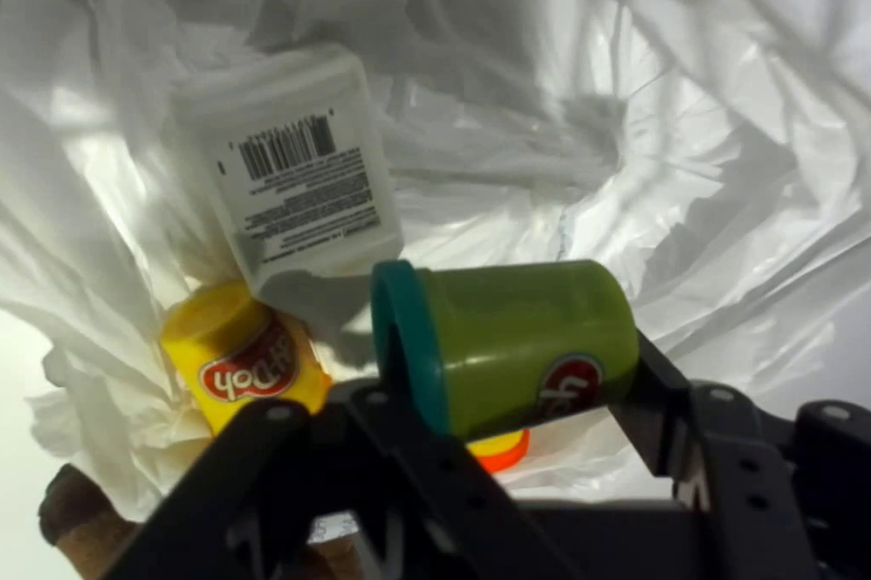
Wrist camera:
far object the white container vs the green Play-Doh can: The white container.
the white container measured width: 5.3 centimeters.
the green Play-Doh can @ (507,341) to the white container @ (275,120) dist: 10.3 centimeters.
